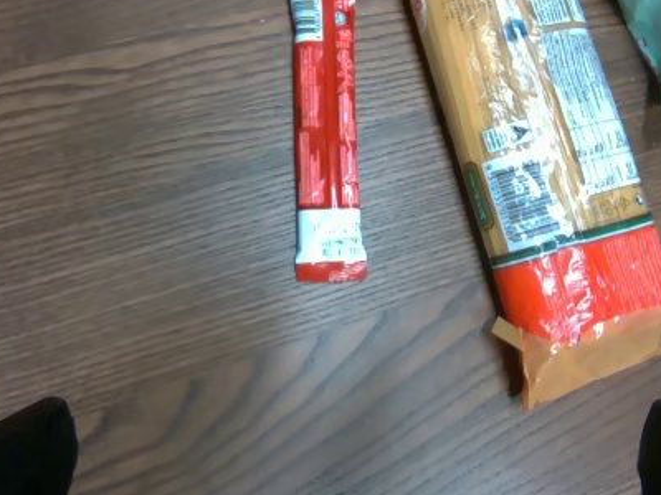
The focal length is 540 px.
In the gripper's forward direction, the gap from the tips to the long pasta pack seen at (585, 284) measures 14 centimetres.
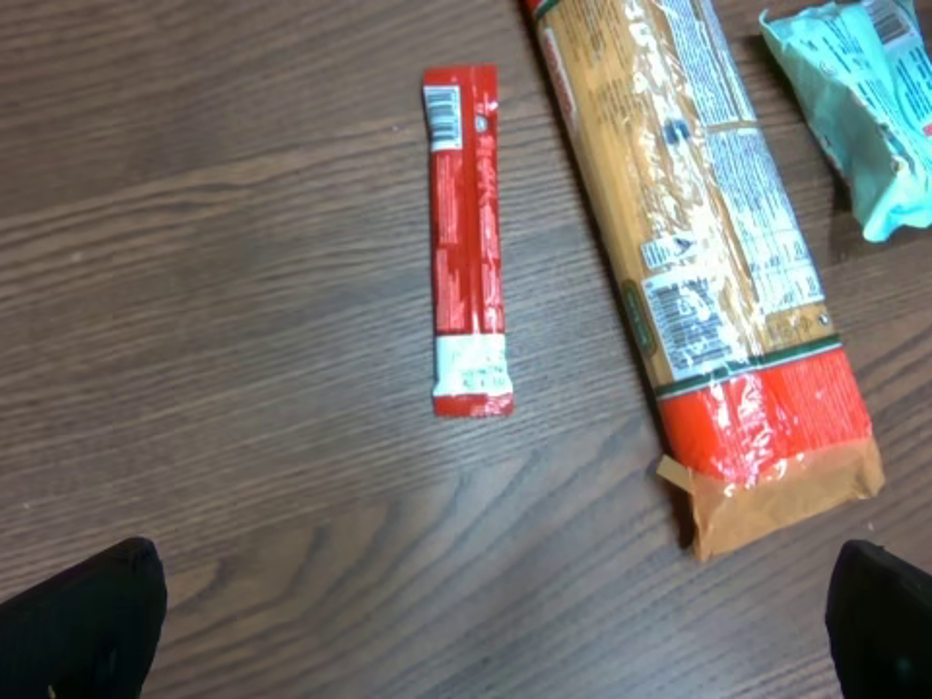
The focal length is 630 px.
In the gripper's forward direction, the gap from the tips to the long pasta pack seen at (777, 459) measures 14 centimetres.
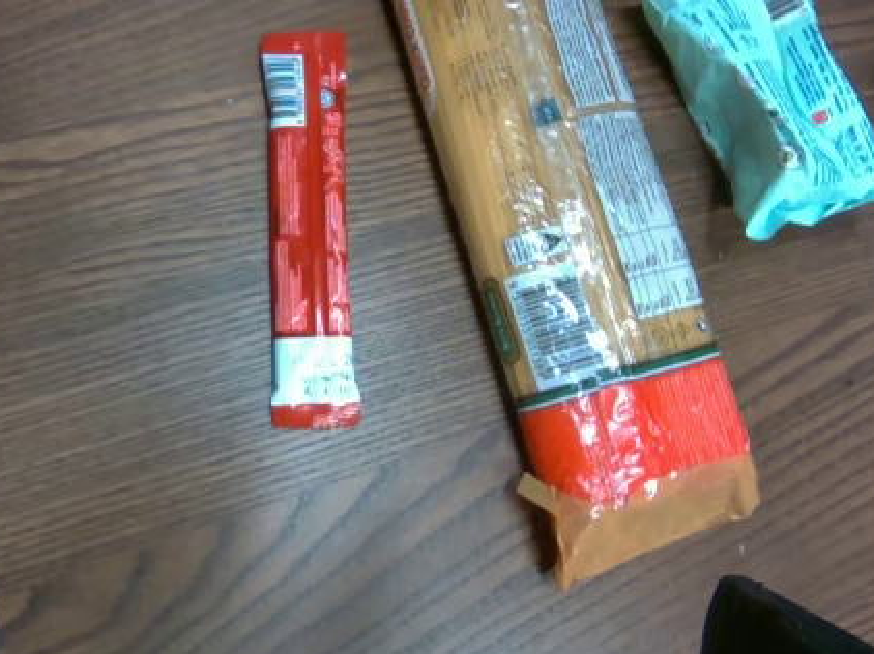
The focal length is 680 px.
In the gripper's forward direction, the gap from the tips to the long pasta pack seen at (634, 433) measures 14 centimetres.
